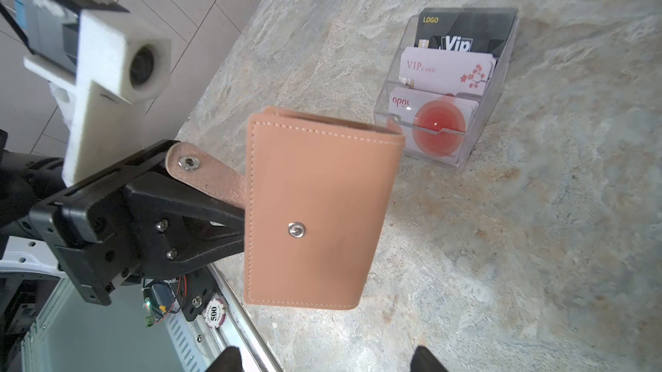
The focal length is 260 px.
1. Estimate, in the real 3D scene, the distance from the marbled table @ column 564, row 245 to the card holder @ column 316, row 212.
9.3 in
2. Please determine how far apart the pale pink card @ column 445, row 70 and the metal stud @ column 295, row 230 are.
9.1 in
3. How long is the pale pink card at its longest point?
3.5 in
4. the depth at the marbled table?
9.0 in
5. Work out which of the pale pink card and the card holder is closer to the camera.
the card holder
